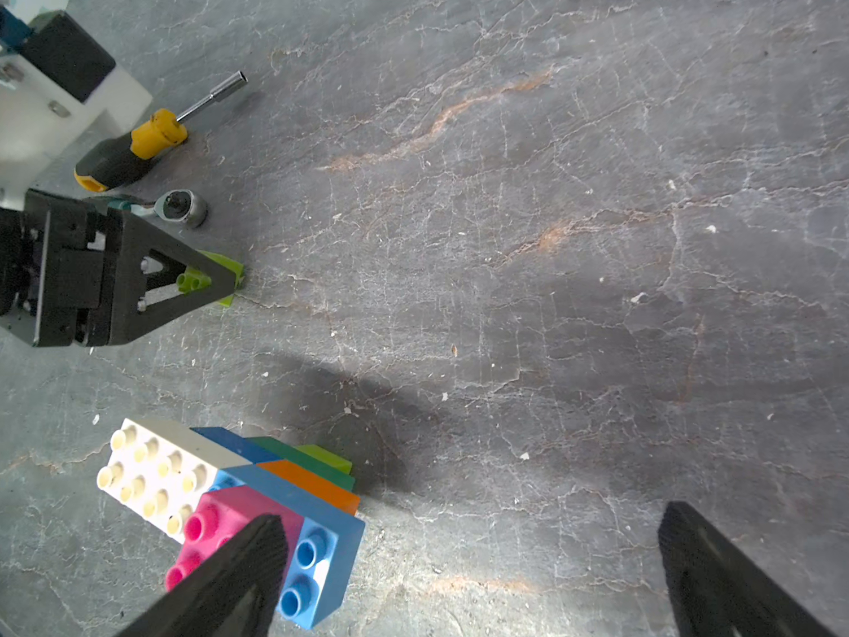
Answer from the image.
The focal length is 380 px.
wrist frame vert delta from the tool axis to the ratchet at (183, 205) - Up by 1.3in.
the ratchet at (183, 205) lateral side relative to the gripper - Left.
fingertip distance (the screwdriver at (131, 147)) - 17.0in.
axial distance tip to the ratchet at (183, 205) - 9.8in.
